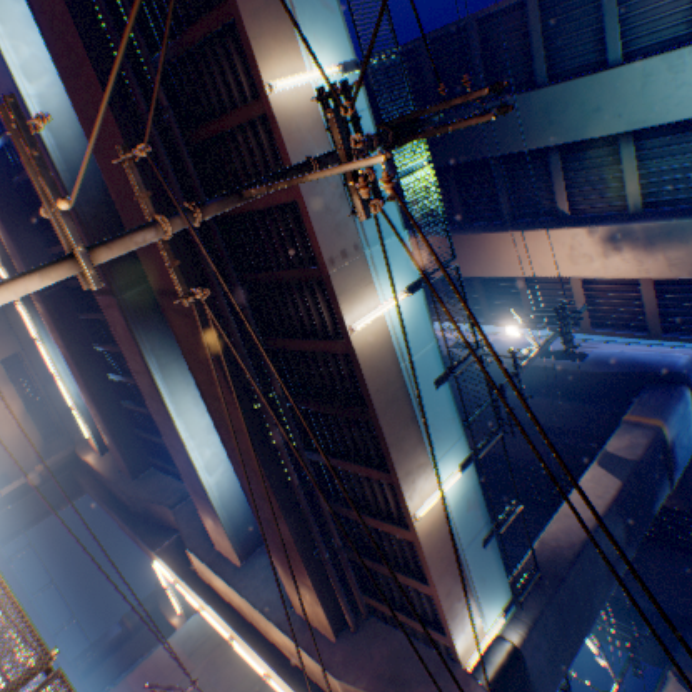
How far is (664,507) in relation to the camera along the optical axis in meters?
28.8

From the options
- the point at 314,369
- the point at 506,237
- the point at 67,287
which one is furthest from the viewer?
the point at 67,287

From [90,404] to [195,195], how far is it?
19.9 m

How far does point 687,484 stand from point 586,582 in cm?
1038

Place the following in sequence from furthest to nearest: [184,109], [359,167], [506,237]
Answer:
[506,237], [184,109], [359,167]

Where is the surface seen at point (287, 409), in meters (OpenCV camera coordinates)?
(-1.63, 1.64, 14.34)

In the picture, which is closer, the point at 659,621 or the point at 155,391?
the point at 155,391

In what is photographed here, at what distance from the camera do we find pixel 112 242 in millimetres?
5016

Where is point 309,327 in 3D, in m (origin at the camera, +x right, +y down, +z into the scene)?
(-0.94, -0.48, 12.73)

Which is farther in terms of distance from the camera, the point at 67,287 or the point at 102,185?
the point at 67,287

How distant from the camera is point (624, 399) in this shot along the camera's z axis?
25147mm

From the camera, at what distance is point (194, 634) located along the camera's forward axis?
3197 centimetres

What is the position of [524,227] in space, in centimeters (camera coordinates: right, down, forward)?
(754, -518, 2338)

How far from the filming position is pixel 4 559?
1006 inches

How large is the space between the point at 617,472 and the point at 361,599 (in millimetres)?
10299

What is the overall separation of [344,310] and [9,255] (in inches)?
1011

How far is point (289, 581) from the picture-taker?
1742 cm

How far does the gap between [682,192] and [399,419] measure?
1482 cm

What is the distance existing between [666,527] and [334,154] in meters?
30.1

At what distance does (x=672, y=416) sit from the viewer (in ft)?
73.7

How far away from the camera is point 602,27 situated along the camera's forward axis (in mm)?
18506

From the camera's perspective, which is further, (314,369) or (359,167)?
(314,369)

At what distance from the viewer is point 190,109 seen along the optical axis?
458 inches
